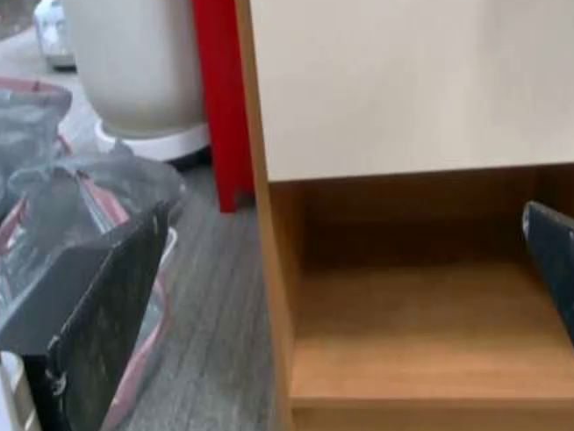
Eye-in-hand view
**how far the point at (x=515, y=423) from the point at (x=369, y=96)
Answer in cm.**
Approx. 32.6 centimetres

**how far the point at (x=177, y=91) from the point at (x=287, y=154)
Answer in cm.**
Approx. 72.0 centimetres

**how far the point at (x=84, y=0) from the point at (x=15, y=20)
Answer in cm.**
Approx. 277.1 centimetres

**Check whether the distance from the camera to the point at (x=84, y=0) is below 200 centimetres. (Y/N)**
Y

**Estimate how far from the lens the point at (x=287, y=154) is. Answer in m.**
Approx. 0.359 metres

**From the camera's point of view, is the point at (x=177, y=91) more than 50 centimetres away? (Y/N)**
Y

